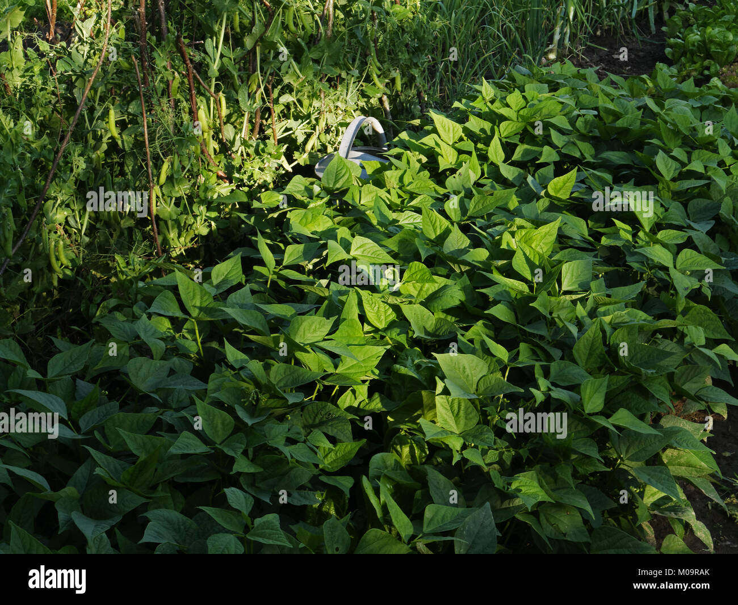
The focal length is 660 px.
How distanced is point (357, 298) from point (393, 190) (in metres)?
0.82

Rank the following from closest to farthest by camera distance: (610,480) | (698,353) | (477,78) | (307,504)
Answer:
(307,504)
(610,480)
(698,353)
(477,78)

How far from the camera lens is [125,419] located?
1.64 meters

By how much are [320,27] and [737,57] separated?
139 inches

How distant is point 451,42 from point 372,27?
1466 mm

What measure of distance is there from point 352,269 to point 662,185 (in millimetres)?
1470

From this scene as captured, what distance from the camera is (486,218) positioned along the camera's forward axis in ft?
8.67

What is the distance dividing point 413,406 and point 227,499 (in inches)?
22.4

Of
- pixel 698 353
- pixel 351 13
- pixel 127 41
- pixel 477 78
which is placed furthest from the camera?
pixel 477 78

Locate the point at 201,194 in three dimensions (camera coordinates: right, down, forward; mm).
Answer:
(-726, -468, 2865)

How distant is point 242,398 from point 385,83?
2847mm

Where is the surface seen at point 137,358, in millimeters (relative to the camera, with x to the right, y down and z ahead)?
(-627, 153, 1796)

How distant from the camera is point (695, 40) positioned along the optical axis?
16.3ft

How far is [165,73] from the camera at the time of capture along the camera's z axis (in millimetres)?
2658

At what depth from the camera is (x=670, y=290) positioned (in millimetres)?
2354

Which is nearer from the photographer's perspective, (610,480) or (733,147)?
(610,480)

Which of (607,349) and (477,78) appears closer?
(607,349)

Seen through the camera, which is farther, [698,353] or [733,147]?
[733,147]

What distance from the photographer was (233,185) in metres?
3.02

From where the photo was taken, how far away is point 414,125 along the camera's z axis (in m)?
4.23

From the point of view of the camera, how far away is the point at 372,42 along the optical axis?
12.2 feet

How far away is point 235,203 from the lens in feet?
10.1

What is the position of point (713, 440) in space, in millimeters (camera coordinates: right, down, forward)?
(1175, 470, 2260)
